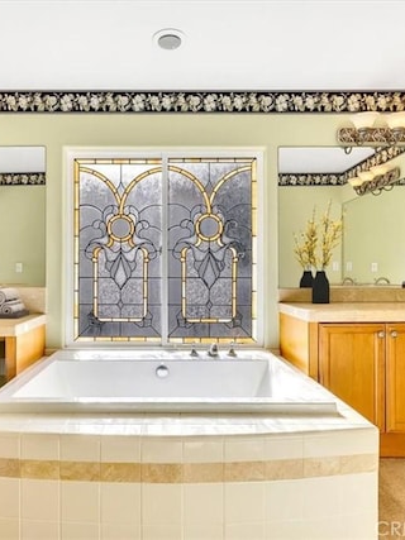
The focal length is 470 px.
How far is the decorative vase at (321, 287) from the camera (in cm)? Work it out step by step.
Edge pixels: (320, 270), (320, 304)
Physical size ≈ 21.9 cm
Size in pixels = 304 − 270 = 34 px
Depth = focal length × physical size ÷ size in pixels = 470 × 21.9 ÷ 34 = 302.7 cm
